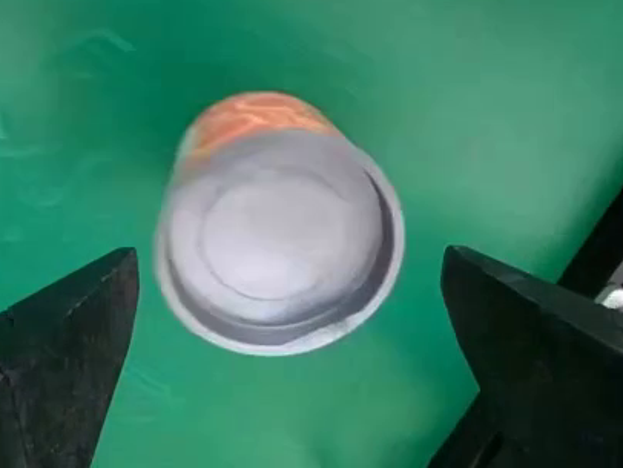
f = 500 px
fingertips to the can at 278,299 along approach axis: 0.016 meters
